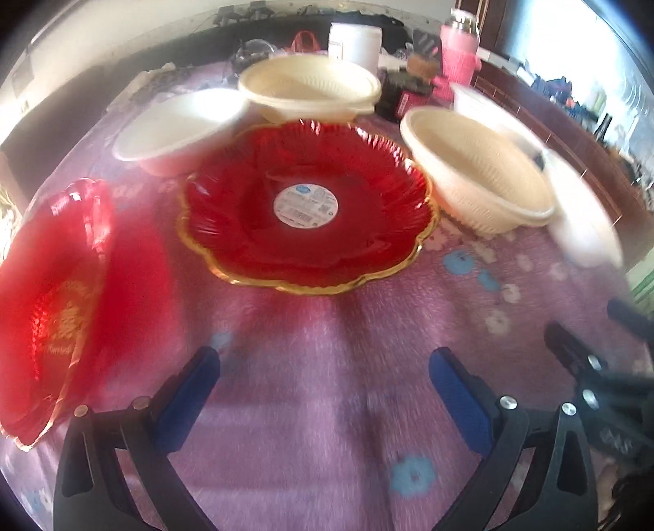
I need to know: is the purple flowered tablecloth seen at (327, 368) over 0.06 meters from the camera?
yes
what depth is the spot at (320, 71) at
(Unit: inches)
8.7
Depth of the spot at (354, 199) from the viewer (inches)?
6.6
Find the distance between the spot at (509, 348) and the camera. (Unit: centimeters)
12.8
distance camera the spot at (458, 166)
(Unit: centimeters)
19.2
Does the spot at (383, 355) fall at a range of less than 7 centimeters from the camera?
no
